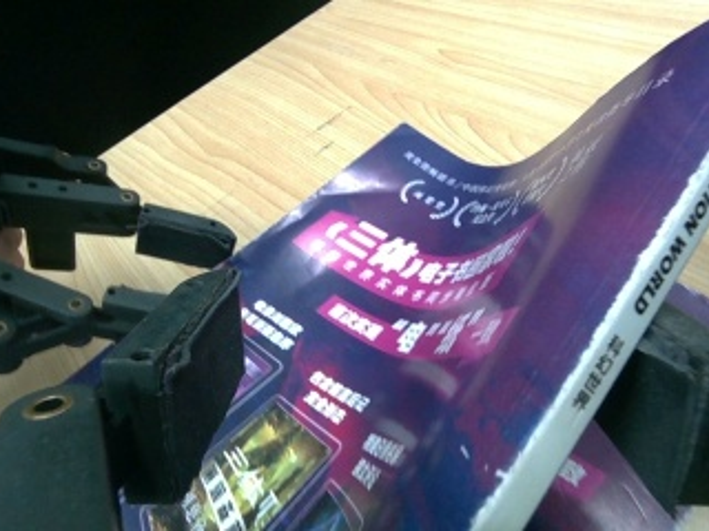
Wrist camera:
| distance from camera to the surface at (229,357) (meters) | 0.089 |
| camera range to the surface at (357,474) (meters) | 0.148 |
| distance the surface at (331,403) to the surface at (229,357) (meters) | 0.081 |
